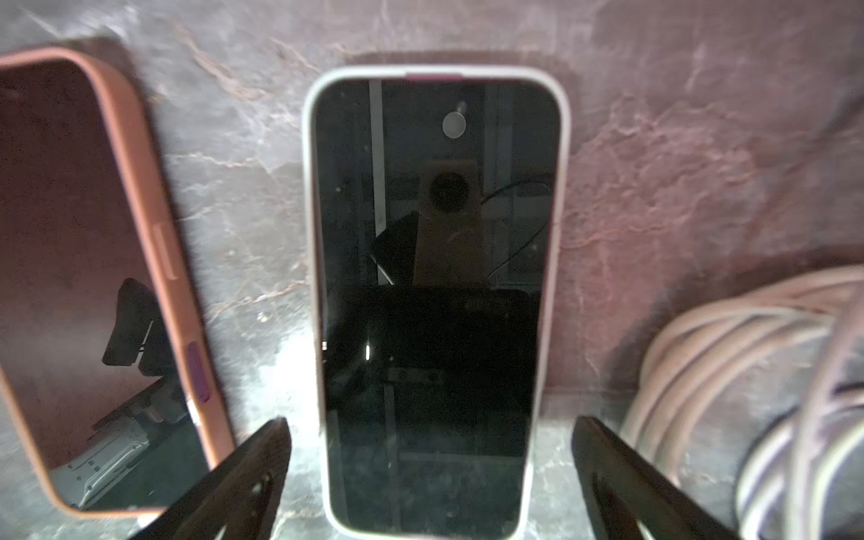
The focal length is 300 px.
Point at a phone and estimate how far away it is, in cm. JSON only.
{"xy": [436, 147], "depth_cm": 8.5}
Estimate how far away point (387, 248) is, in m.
0.09
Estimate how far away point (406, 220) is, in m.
0.09
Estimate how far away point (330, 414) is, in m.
0.10
